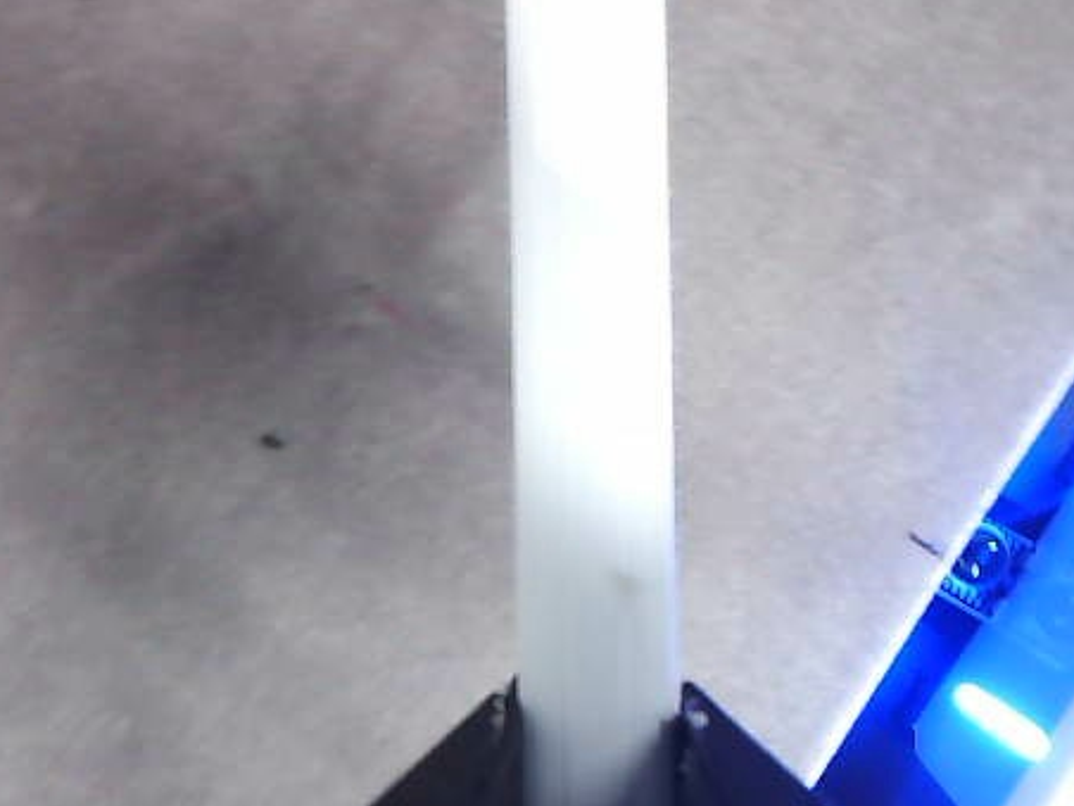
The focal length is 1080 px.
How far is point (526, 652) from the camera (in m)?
0.116
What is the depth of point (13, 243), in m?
0.266
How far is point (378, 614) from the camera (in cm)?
25.9
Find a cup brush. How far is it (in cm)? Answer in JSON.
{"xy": [585, 360], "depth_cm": 11.3}
